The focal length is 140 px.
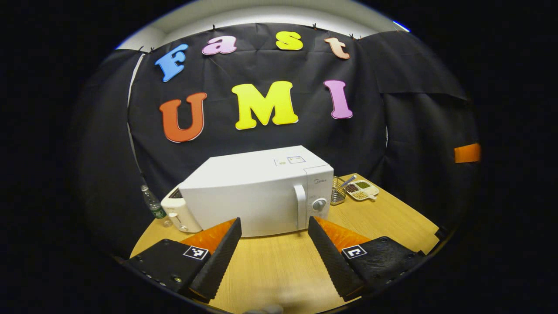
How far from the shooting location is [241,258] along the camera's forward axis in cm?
28.9

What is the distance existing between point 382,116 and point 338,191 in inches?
30.36

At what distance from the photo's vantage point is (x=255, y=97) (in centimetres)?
68.0

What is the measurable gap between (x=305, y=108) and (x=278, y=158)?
482 millimetres

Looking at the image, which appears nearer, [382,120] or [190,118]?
[190,118]

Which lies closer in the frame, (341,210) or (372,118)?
(341,210)

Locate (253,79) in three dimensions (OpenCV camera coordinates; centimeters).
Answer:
(-13.2, -50.4, 65.1)

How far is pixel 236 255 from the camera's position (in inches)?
11.78

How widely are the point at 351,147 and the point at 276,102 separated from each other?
56.5 cm

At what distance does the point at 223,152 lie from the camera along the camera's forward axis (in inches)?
27.64

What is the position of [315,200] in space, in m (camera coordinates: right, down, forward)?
(0.100, 0.126, 0.346)

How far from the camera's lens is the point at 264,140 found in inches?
29.26

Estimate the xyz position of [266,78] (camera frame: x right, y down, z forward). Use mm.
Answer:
(-65, -517, 665)

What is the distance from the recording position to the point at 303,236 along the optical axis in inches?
14.57

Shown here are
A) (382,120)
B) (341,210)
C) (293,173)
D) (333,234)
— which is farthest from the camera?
(382,120)

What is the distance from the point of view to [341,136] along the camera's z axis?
2.589 ft

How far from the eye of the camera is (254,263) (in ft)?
0.902

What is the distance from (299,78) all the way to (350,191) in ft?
2.477

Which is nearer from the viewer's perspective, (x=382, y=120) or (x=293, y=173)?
(x=293, y=173)

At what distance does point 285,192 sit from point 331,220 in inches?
9.93

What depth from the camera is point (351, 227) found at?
1.183 feet

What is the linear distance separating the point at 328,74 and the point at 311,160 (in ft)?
2.341

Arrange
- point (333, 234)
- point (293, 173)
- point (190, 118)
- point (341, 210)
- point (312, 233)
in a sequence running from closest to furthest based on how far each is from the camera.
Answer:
1. point (333, 234)
2. point (312, 233)
3. point (293, 173)
4. point (341, 210)
5. point (190, 118)
